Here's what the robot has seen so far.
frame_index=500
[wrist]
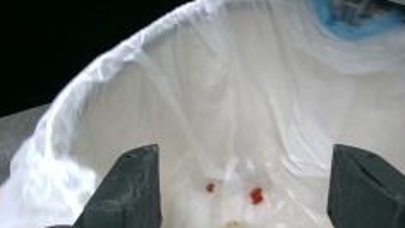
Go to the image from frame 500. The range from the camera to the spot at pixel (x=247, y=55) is 28.8 centimeters.
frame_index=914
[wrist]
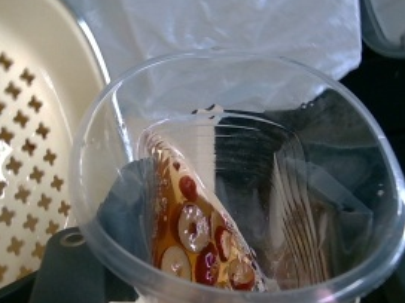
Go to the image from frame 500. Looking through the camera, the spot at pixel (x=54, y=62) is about 104.8 centimeters away.
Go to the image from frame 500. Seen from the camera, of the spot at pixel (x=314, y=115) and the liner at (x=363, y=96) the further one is the spot at pixel (x=314, y=115).
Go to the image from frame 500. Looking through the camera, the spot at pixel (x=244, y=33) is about 27.5 centimeters away.
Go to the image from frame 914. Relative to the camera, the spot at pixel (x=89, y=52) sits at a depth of 15.3 centimeters.
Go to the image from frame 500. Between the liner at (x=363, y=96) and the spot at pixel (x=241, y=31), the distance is 9.7 centimeters.
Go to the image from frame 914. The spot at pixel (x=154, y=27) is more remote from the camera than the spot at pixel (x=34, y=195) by 6.3 centimeters.
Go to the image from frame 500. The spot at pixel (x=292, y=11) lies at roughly 25.7 centimeters from the camera.
